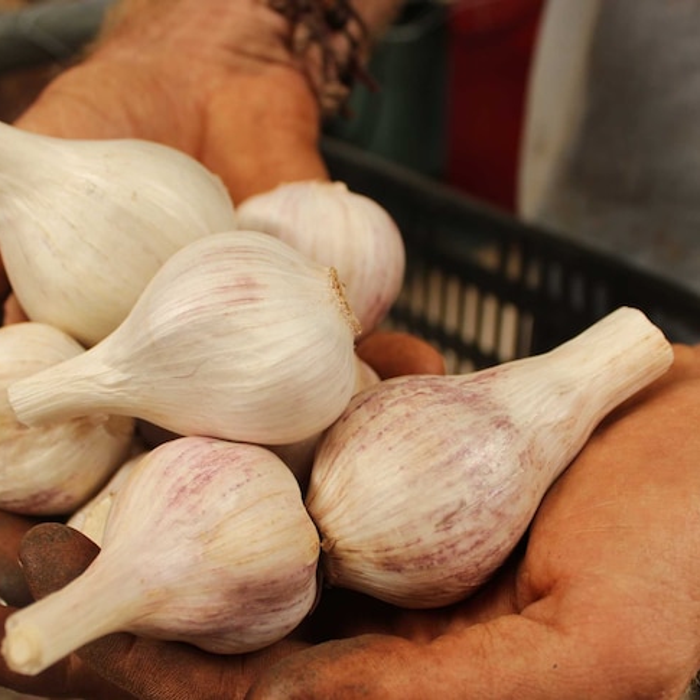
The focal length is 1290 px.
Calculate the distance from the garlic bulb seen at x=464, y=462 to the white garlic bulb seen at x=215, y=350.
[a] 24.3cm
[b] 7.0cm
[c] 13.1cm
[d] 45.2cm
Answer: b
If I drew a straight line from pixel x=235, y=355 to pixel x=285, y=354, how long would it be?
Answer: 1.3cm
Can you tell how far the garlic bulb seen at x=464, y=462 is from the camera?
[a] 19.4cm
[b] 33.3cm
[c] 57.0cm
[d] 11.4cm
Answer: b
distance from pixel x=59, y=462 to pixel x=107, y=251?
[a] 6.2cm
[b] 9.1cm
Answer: a
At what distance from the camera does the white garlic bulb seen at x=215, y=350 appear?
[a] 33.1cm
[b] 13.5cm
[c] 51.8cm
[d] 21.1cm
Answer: a
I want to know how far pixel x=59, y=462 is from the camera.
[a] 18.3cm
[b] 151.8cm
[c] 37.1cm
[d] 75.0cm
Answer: c
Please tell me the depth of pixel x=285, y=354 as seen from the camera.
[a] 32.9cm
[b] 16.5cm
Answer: a
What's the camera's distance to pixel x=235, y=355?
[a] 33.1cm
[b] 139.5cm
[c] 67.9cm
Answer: a
